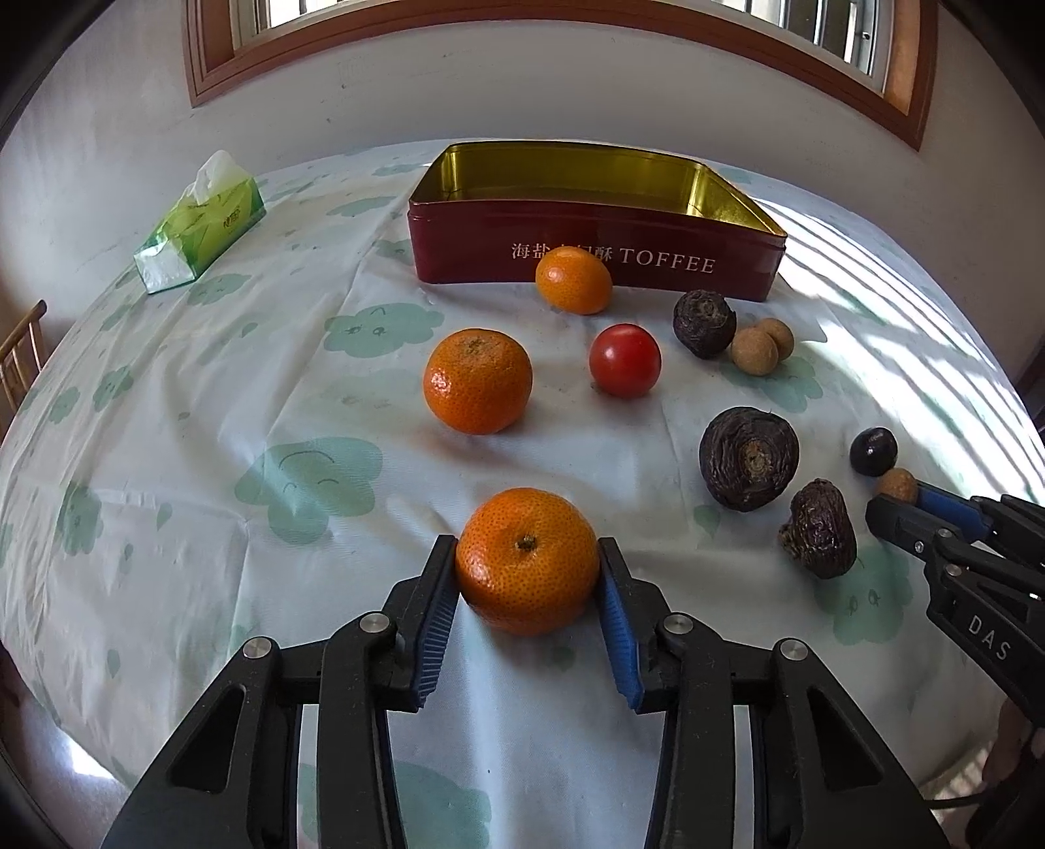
Q: What's the actual width across the red tomato? Measure in millimetres.
A: Close to 30 mm.
Q: Before I do anything, I need to know how wide the orange at column 528, row 552 is. Measure in millimetres.
A: Close to 38 mm.
Q: Out of the dark wrinkled fruit at column 749, row 449 and the orange at column 528, row 552, which is closer in?
A: It looks like the orange is nearer.
Q: What's the distance to the red tomato from the camera position? Measure in millimetres.
A: Looks like 151 mm.
